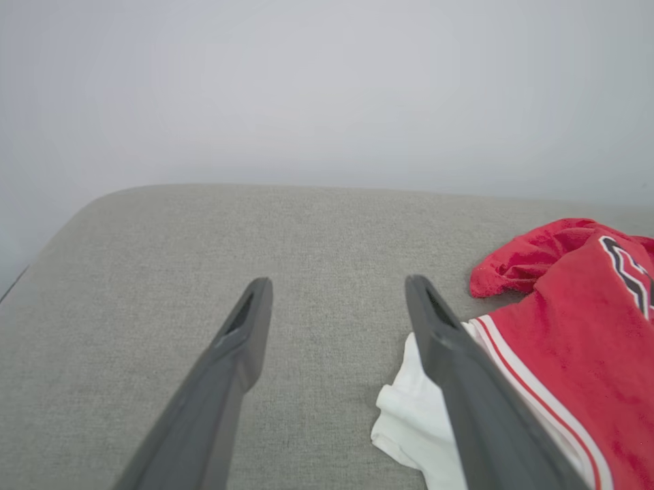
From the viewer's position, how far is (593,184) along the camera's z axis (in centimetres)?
58.9

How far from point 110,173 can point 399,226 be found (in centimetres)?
45.7

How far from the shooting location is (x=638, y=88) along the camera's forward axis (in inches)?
18.64

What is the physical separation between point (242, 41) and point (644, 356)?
488mm

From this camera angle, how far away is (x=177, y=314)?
27.6cm

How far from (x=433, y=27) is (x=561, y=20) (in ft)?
0.574

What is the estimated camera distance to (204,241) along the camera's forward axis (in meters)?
0.340

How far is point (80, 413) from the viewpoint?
0.222 m

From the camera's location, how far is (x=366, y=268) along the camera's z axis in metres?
0.311

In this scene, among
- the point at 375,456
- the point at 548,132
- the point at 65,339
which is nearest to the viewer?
the point at 375,456

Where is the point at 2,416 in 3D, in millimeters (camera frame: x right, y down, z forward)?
(-216, 115, 221)

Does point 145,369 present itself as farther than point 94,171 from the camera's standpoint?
No

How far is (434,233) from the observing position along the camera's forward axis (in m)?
0.354

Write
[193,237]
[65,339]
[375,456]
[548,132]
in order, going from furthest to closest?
[548,132], [193,237], [65,339], [375,456]

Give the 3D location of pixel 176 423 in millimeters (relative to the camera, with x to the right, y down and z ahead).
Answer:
(-28, 34, 64)

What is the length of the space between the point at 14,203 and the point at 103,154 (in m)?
0.206

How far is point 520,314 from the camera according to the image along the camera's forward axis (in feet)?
0.753

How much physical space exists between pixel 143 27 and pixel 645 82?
0.716 meters

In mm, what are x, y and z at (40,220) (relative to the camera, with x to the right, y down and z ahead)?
(-496, -42, 583)

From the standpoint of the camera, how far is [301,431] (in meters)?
0.213

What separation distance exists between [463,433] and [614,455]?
16.7cm

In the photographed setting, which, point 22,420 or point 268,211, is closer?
point 22,420

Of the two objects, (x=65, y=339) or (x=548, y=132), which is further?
(x=548, y=132)
